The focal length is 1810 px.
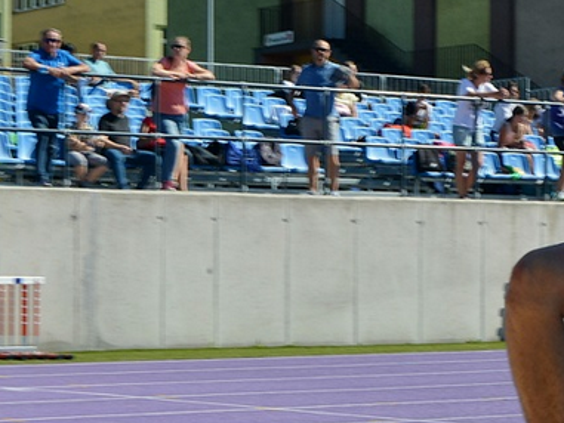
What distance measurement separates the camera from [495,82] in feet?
138

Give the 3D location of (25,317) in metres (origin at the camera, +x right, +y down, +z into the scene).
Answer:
(-2.79, 1.16, 19.97)

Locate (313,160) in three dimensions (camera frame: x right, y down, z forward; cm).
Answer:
(38, -62, 2191)

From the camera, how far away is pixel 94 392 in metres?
15.4

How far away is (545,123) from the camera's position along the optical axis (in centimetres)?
2374

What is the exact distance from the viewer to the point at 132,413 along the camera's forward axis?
13399mm

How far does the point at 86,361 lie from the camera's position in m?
19.5

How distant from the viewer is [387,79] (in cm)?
3967

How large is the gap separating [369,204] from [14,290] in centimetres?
467

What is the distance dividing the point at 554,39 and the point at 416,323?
2076 cm

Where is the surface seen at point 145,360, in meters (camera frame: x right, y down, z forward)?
(-1.47, 1.61, 19.67)

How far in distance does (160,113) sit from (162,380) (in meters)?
4.93

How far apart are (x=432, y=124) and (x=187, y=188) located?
3557 mm

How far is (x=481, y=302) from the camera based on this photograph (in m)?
23.1

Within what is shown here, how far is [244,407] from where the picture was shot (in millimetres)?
13867

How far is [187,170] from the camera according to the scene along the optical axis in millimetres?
21307
